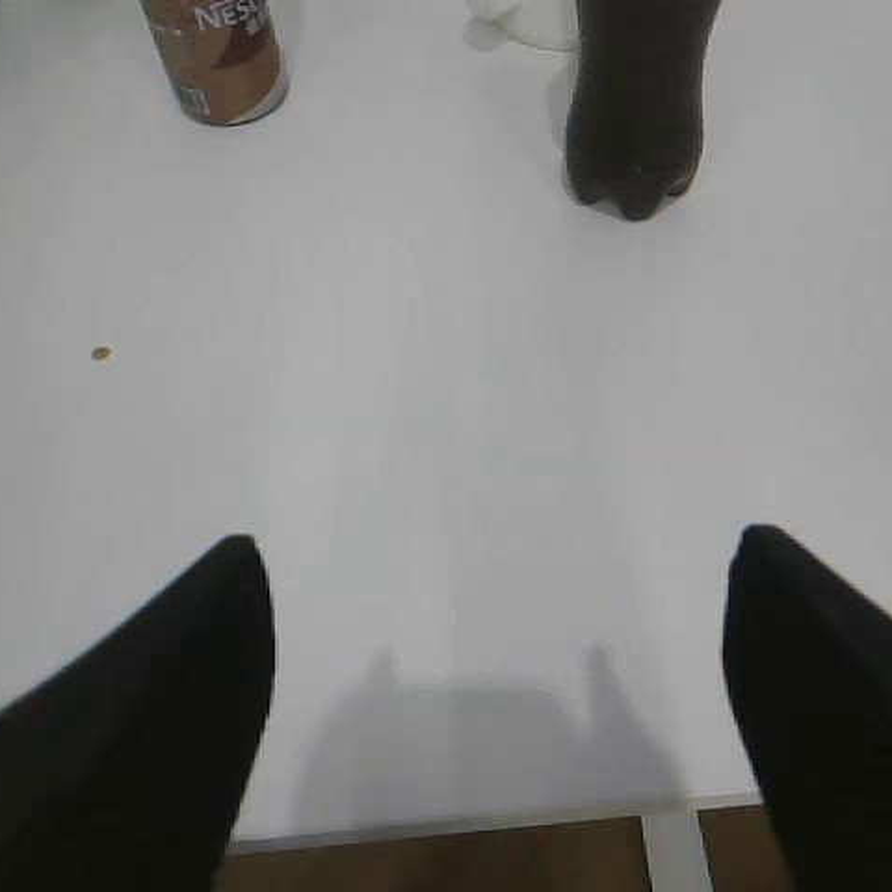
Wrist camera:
Would a move to the left bring the gripper in line with the dark bottle at 632,134?

nope

Determine the axial distance between the fingertips and the dark bottle at 632,134.

approximately 273 millimeters

Up-down offset from the TCP line to the dark bottle at 632,134, per the wrist camera?

up by 24 millimeters

